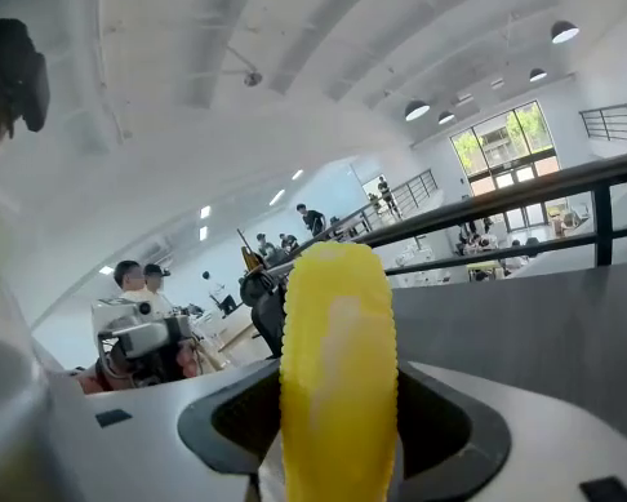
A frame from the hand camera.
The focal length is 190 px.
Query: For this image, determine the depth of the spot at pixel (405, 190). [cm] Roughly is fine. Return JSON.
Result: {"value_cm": 496}
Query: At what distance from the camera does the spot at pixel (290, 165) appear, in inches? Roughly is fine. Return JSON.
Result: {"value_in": 120}
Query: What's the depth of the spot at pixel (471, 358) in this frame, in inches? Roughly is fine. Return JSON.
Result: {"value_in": 13}
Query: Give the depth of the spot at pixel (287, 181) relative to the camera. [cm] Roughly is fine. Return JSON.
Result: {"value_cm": 552}
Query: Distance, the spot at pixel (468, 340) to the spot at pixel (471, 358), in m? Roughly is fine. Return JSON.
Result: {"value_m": 0.06}
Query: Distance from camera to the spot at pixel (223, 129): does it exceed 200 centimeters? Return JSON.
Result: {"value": true}
